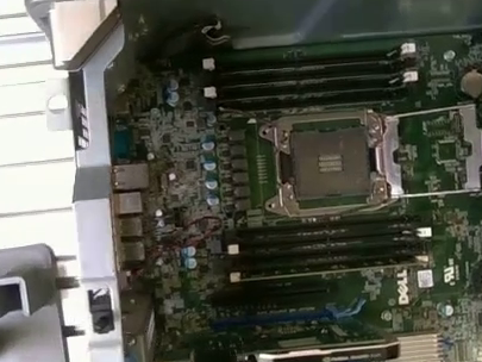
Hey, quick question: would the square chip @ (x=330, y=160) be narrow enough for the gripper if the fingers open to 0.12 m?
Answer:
Yes.
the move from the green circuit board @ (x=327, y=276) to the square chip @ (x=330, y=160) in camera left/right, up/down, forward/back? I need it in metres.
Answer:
Right: 0.000 m; up: 0.089 m; back: 0.004 m.
